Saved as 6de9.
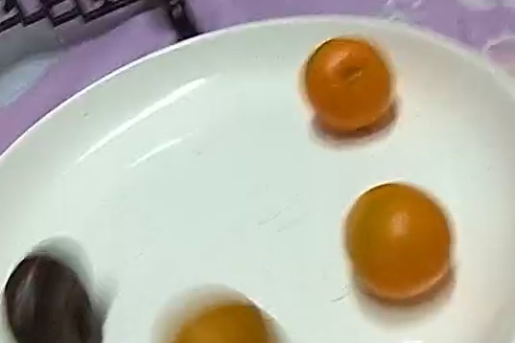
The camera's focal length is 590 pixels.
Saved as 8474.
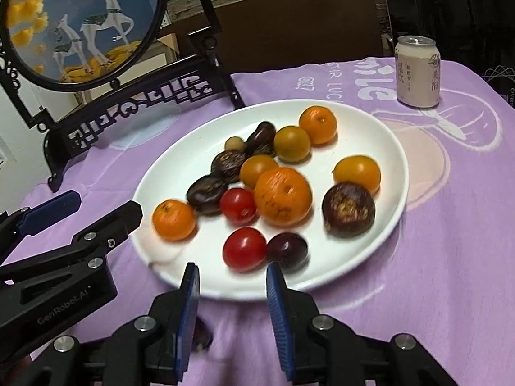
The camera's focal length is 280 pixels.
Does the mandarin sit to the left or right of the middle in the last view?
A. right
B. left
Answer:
B
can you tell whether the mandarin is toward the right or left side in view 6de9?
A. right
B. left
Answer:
A
